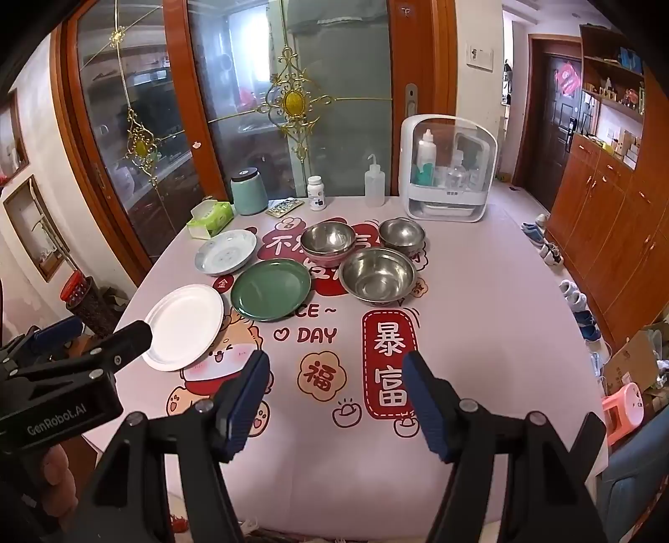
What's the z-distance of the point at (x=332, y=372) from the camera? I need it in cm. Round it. 40 centimeters, roughly.
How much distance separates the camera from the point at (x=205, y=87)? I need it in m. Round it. Around 0.56 meters.
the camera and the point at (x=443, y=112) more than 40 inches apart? no
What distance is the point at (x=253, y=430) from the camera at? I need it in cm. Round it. 34 centimeters, roughly.
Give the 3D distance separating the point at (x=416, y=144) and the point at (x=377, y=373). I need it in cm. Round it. Roughly 54 centimeters.
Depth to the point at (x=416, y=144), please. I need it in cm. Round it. The point at (x=416, y=144) sits about 55 centimeters away.
